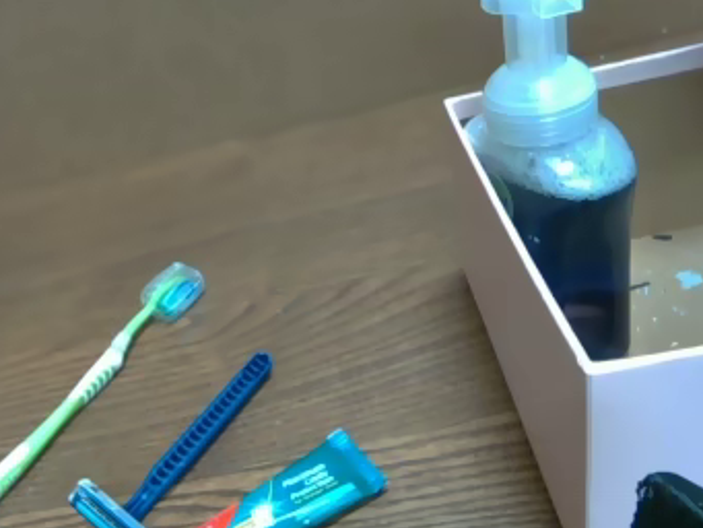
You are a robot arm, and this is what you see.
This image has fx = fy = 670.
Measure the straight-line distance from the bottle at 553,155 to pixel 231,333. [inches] 8.0 inches
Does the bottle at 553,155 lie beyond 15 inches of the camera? no
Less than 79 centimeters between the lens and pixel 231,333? yes
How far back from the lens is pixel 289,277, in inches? 16.0 inches
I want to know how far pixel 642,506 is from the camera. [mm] 97 millimeters
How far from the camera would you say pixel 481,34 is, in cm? 57.3 centimeters
